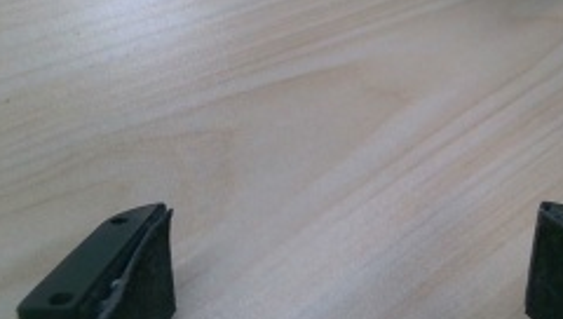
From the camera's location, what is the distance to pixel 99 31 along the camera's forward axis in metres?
0.153

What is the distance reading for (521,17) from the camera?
0.181 m

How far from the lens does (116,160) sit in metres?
0.128

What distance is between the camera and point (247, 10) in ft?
0.543

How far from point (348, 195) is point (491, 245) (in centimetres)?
3.8

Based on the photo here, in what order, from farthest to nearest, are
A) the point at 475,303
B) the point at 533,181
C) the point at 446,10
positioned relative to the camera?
1. the point at 446,10
2. the point at 533,181
3. the point at 475,303

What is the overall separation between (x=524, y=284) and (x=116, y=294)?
9.6 centimetres

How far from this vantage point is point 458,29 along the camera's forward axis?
173 mm

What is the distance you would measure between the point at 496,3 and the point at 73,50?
0.142 metres

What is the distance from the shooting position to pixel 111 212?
0.393ft

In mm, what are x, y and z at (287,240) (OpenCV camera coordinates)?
(1, 19, 120)

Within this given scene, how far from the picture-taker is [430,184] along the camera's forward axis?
134 mm

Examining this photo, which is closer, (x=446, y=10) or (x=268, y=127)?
(x=268, y=127)

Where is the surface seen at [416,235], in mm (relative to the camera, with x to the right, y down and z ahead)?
(34, 19, 124)

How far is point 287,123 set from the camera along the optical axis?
0.141 meters

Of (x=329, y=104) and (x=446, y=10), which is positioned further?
(x=446, y=10)

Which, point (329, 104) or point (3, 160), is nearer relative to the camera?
point (3, 160)

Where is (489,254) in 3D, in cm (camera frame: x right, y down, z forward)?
(5.2, 2.4, 12.3)

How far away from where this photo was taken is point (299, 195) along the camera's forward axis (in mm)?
128

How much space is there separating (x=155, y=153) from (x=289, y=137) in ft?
0.115

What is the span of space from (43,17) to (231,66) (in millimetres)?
57

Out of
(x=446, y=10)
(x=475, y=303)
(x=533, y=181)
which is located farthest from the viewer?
(x=446, y=10)

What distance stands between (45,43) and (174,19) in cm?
3.7
